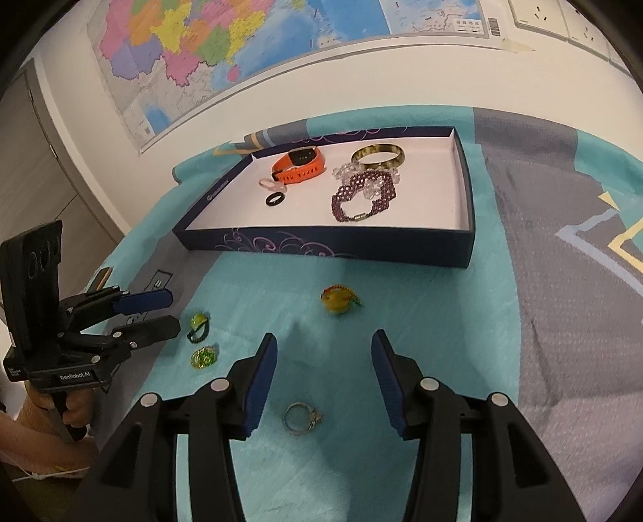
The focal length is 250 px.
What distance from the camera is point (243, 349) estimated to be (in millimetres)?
153

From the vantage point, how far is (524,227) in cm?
14.1

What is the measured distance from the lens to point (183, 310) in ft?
0.65

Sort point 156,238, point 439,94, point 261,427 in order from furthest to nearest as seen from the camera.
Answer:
1. point 156,238
2. point 439,94
3. point 261,427

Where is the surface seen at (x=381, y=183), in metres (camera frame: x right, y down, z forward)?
(0.053, -0.086, 0.209)

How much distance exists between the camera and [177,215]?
1.187 ft

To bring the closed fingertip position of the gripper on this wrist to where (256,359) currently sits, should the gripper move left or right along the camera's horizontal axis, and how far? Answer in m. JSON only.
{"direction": "left", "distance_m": 0.029}

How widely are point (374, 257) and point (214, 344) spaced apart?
13.1 cm

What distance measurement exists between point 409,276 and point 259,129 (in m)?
0.41

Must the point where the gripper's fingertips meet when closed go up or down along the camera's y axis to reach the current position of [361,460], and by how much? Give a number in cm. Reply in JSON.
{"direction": "down", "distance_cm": 4.9}

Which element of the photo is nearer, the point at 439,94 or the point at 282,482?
the point at 282,482

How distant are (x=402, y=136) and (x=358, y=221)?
0.14 m

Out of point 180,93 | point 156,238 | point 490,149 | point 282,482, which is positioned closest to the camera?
point 282,482

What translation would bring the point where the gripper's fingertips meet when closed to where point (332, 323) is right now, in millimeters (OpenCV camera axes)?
(5, -9, 18)

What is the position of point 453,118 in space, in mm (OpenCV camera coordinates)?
(173, -213, 244)

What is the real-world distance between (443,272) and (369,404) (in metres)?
0.09

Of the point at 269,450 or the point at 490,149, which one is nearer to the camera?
the point at 269,450

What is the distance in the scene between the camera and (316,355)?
136mm

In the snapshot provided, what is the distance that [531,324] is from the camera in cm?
10.0

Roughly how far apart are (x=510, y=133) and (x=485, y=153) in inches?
3.38

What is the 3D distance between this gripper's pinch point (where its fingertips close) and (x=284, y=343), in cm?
3.2

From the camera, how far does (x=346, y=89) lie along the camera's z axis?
28.6 cm

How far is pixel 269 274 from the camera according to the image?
0.633ft

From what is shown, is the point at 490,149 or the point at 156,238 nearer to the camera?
the point at 490,149

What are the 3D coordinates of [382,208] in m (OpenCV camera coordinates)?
(0.050, -0.059, 0.198)

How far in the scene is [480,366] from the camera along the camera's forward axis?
0.330 ft
